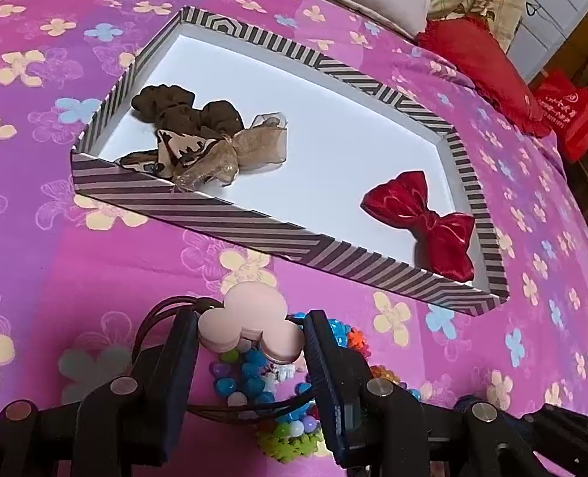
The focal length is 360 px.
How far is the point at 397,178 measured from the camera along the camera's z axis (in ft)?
0.987

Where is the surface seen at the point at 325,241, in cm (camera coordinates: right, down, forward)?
(1.8, 0.1, 20.0)

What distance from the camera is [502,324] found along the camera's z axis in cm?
29.7

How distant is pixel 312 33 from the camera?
0.450 meters

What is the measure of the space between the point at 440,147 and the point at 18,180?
417mm

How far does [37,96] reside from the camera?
7.92 inches

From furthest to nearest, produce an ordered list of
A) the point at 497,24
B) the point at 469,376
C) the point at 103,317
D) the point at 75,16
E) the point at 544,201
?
the point at 497,24
the point at 544,201
the point at 75,16
the point at 469,376
the point at 103,317

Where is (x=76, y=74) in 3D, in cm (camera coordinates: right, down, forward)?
(-17.0, -13.3, 22.5)

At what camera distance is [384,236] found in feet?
0.905

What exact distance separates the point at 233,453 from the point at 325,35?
0.514 m

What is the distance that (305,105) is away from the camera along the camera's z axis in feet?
1.058

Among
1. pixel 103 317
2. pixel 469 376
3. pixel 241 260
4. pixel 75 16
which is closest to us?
pixel 103 317

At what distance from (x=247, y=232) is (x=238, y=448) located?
0.382ft

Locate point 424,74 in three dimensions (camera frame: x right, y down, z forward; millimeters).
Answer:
(233, -280, 546)

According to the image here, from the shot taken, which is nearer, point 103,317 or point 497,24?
point 103,317

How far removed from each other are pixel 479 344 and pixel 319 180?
0.636 feet

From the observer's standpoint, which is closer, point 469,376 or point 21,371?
point 21,371

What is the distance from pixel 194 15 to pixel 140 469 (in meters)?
0.364

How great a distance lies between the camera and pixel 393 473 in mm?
55

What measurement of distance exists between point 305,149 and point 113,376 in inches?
8.68

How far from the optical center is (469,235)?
289 mm

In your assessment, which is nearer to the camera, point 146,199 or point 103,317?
point 103,317

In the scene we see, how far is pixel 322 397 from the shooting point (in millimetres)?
86
